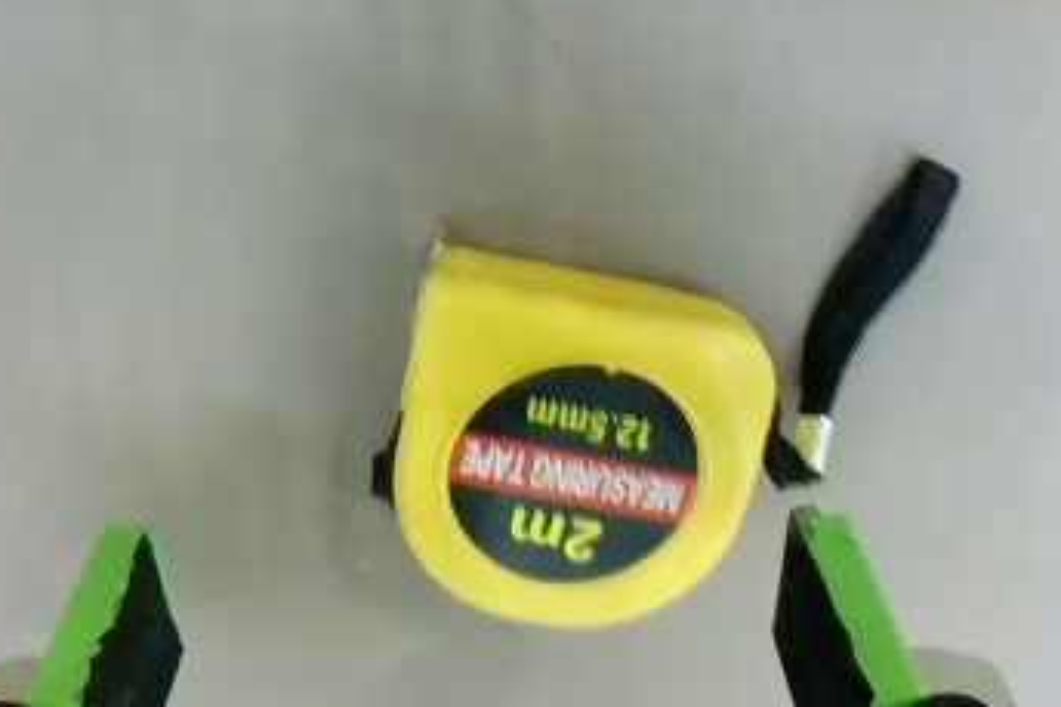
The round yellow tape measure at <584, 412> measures 5.7 cm across.
